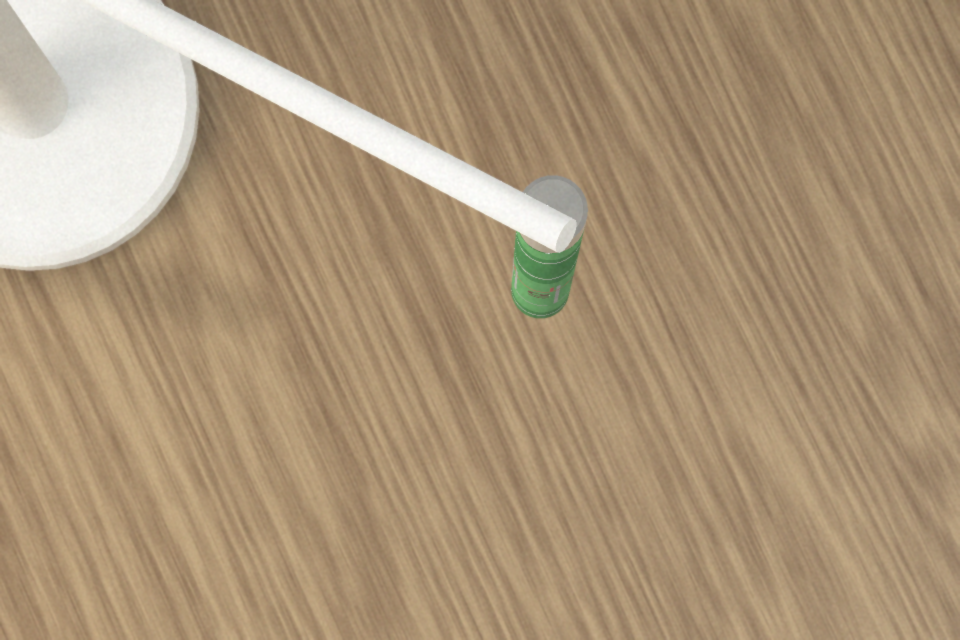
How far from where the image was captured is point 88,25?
2.892 ft

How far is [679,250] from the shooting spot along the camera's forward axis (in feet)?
2.91

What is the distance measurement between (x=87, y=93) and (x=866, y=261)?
253 mm

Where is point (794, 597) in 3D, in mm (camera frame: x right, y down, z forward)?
(98, 87, 872)

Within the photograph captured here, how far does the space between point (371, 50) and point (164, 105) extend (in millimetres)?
69

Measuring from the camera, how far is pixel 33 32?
0.88 m

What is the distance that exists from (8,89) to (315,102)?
0.27 m

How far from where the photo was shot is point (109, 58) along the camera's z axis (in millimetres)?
880

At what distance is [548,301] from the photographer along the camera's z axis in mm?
645

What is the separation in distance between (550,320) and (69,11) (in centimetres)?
18.1

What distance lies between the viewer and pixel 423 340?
2.896 feet

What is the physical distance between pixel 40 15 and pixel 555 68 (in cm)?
16.5

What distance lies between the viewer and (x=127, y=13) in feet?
1.91

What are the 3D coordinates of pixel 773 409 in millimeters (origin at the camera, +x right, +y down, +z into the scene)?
(93, 28, 880)

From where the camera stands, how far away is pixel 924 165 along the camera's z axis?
2.920 ft

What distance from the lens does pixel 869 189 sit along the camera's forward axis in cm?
88.9

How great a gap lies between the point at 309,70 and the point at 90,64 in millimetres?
70

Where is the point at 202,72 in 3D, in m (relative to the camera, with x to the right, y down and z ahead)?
(-0.089, -0.079, 0.894)
